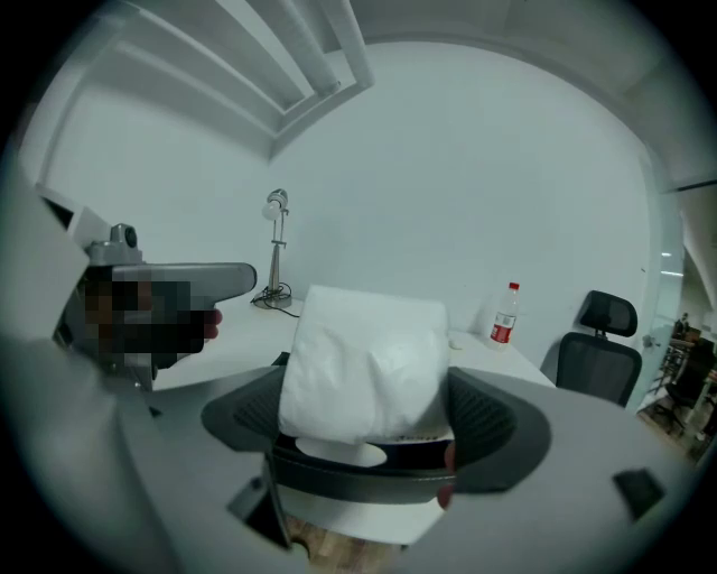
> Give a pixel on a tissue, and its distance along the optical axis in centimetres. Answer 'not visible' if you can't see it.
(x=361, y=362), 7.2 cm
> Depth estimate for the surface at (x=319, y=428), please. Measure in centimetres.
Approximately 6.2 cm.
